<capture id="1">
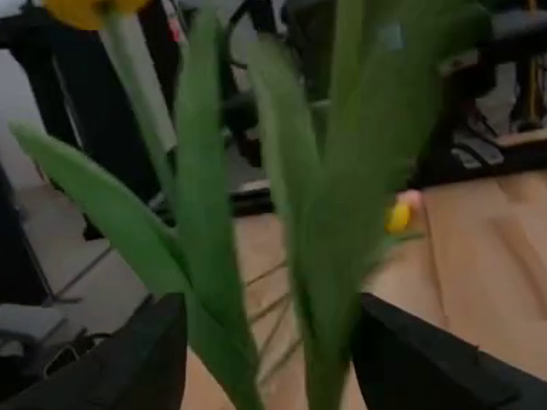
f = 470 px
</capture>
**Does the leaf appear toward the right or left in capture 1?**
left

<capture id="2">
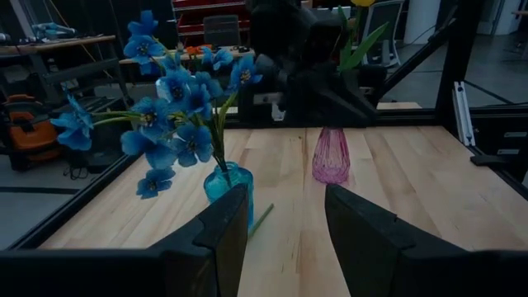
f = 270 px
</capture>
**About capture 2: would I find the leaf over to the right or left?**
right

